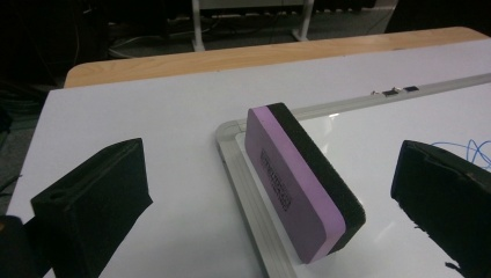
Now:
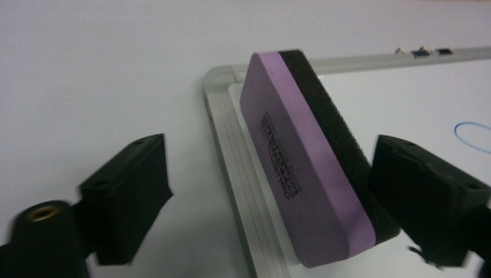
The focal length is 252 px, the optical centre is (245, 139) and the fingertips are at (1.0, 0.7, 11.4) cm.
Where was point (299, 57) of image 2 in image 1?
[282, 107]
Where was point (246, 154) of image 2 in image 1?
[252, 184]
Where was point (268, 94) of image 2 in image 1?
[261, 136]
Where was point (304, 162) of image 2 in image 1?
[290, 179]
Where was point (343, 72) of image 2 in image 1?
[326, 114]
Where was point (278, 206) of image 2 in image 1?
[280, 219]
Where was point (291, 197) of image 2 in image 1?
[287, 208]
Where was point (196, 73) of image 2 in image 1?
[209, 129]
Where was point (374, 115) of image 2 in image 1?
[355, 143]
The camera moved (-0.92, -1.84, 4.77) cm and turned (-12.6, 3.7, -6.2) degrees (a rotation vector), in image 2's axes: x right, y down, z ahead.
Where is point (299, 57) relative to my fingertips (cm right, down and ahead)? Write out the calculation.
Same point in image 1: (282, 107)
Lens distortion: small
Corrected for the turn = (282, 107) rotated by (12.6, -3.7, 6.2) degrees = (273, 52)
Shift in x = 273 - 299 = -26 px
Pixels from centre = 273 - 245 = 28 px
Depth = (focal length * move right - pixels from centre * move ahead) / shift = (252 * (-0.92) - 28 * 4.77) / (-26) = (-231.84 - 133.56) / (-26) = -365.4 / (-26) = 14.1 cm
Right of the camera = (x - centre x) * depth / focal length = (299 - 245) * 14.1 / 252 = 3.0 cm
Down from the camera = (y - centre y) * depth / focal length = (57 - 139) * 14.1 / 252 = -4.6 cm
From the fingertips = (right, down, depth) - fingertips = (3.0, -4.6, 14.1) - (1.0, 0.7, 11.4) = (2.0, -5.3, 2.7) cm
Between the fingers? no
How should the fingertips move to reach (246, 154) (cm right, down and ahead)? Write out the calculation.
Same point in image 1: (252, 184)
Lens distortion: small
Corrected for the turn = (252, 184) rotated by (12.6, -3.7, 6.2) degrees = (234, 128)
Shift in y = 128 - 154 = -26 px
Pixels from centre = 128 - 139 = -11 px
Depth = (focal length * move down - pixels from centre * move ahead) / shift = (252 * (-1.84) - (-11) * 4.77) / (-26) = (-463.68 - (-52.47)) / (-26) = -411.21 / (-26) = 15.8 cm
Right of the camera = (x - centre x) * depth / focal length = (246 - 245) * 15.8 / 252 = 0.1 cm
Down from the camera = (y - centre y) * depth / focal length = (154 - 139) * 15.8 / 252 = 0.9 cm
From the fingertips = (right, down, depth) - fingertips = (0.1, 0.9, 15.8) - (1.0, 0.7, 11.4) = (-0.9, 0.2, 4.4) cm
Between the fingers? no
